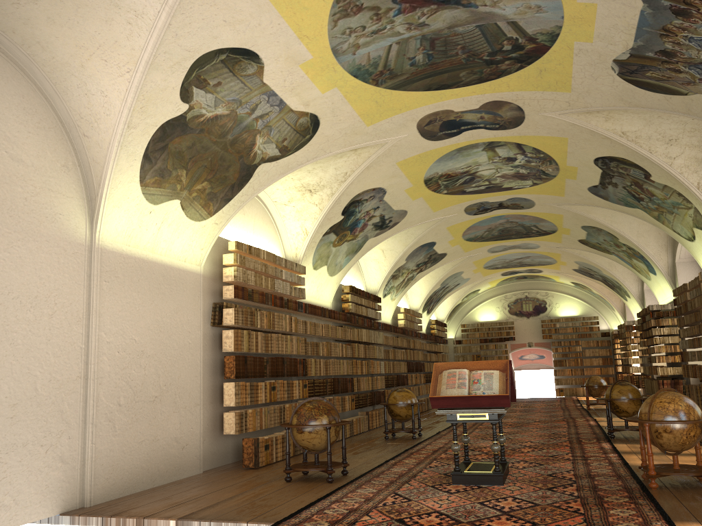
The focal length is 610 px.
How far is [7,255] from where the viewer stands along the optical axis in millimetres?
8283

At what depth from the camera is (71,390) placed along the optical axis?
30.1 ft

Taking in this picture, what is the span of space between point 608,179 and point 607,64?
21.1ft

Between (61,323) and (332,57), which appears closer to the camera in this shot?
(61,323)

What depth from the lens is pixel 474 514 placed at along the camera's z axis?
7695mm

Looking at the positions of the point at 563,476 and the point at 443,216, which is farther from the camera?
the point at 443,216

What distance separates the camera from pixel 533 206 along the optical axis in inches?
839

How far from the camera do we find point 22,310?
332 inches

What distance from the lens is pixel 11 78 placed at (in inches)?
339

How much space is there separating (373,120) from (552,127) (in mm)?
4240

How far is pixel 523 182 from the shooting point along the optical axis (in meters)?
18.6

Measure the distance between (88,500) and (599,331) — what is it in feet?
114

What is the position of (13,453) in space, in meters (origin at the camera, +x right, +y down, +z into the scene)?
(-4.50, 2.37, 8.10)

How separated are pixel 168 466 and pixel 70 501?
231 centimetres

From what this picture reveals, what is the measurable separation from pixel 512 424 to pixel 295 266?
9.29m

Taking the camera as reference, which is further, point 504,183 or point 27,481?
point 504,183

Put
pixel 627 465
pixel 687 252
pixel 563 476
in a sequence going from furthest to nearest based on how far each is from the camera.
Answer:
pixel 687 252 → pixel 627 465 → pixel 563 476

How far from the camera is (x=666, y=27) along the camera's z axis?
896cm

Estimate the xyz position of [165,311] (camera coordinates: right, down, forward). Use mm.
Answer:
(-3487, 693, 11429)

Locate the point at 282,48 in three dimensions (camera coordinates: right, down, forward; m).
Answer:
(-1.12, -3.68, 9.87)

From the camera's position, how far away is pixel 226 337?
42.3 feet

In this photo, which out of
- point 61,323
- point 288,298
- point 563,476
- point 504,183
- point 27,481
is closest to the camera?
point 27,481

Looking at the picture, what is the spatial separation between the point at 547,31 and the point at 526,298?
31192mm
